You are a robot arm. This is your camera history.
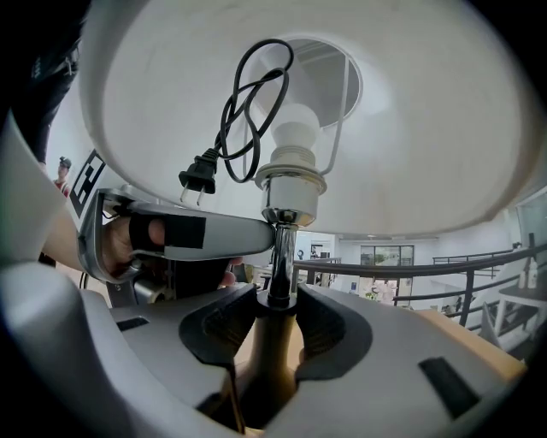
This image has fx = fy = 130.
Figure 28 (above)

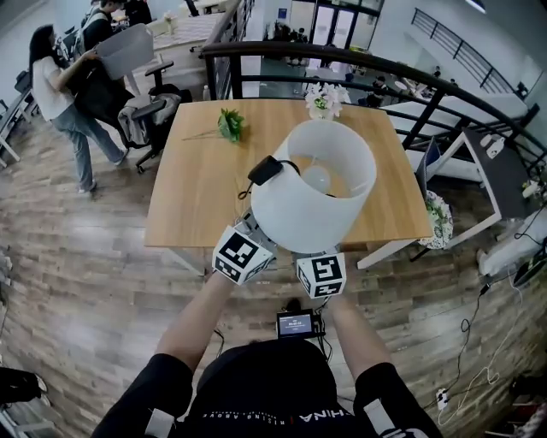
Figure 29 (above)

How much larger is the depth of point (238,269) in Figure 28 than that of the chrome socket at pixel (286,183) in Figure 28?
1.557 m
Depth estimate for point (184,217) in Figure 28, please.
0.065 m
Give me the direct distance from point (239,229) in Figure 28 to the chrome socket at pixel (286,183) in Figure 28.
0.048 m
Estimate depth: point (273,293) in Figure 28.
0.097 m
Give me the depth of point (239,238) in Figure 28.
0.082 m
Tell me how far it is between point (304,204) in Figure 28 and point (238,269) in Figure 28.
1.786 m
